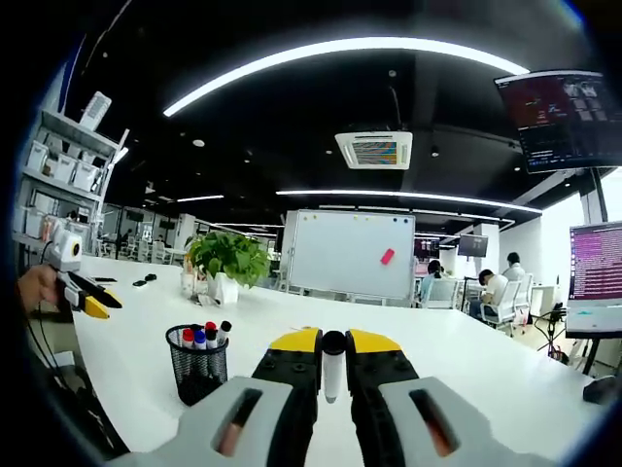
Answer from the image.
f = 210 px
**Pulled directly away from the camera, would the marker at (225, 326) lead the way ahead of the ceiling air-conditioning cassette at (372, 150)?**
no

**Suppose the gripper picks items starting from the bottom of the frame and working up. Which of the marker at (225, 326) or the ceiling air-conditioning cassette at (372, 150) does it pick second?**
the ceiling air-conditioning cassette

**Reading the objects left to right like words in a sentence, does the marker at (225, 326) come after or before the ceiling air-conditioning cassette at (372, 150)?**
before

**If x-coordinates increased from the right edge toward the left edge, would the marker at (225, 326) have a higher x-coordinate than the ceiling air-conditioning cassette at (372, 150)?**
yes

**To bring the camera into contact with one of the ceiling air-conditioning cassette at (372, 150) or the marker at (225, 326), which needs less travel?**
the marker

